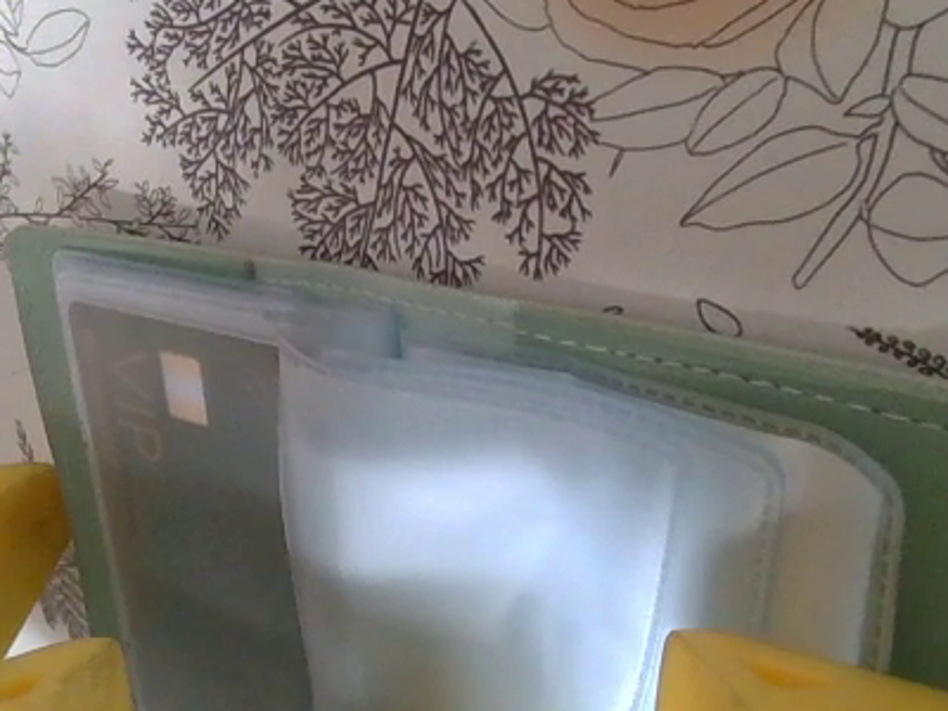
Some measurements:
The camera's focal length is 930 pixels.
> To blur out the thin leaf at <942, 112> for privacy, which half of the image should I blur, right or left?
right
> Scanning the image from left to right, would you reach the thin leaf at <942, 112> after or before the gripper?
after
